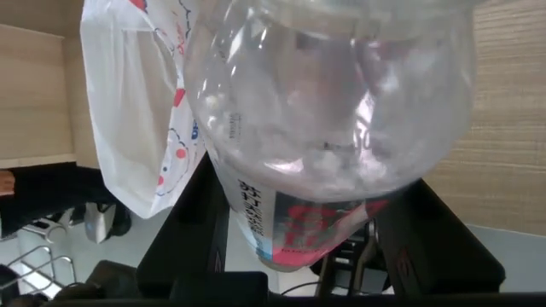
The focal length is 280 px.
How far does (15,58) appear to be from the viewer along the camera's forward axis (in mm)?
642

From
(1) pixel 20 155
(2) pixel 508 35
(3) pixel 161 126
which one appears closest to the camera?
(2) pixel 508 35

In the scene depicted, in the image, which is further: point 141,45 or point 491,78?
point 141,45

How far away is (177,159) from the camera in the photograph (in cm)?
40.1

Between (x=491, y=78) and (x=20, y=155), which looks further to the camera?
(x=20, y=155)

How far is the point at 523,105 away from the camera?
0.822 feet

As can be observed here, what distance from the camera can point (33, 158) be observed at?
0.678 meters

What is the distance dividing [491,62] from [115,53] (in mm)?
527

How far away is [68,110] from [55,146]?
99mm

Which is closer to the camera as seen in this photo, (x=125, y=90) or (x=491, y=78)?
(x=491, y=78)

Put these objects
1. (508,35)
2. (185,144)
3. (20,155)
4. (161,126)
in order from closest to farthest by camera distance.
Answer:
1. (508,35)
2. (185,144)
3. (161,126)
4. (20,155)

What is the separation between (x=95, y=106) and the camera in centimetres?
44.9

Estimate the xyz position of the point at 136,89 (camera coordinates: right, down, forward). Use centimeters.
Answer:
(-23.5, -10.4, 48.7)

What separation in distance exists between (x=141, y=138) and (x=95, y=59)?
14.7 cm

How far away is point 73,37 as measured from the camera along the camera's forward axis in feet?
2.358

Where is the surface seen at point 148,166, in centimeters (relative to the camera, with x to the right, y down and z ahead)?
(-21.4, 3.0, 48.3)

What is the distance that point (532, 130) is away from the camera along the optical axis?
0.816 feet

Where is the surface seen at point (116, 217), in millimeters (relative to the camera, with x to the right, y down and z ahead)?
(-1044, 460, 1866)

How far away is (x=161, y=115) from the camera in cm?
49.2

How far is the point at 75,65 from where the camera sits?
71.9 centimetres

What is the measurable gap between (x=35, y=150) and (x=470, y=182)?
0.879m

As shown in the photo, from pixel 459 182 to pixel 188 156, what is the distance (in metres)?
0.338

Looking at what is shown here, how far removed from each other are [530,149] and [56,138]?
91.6cm
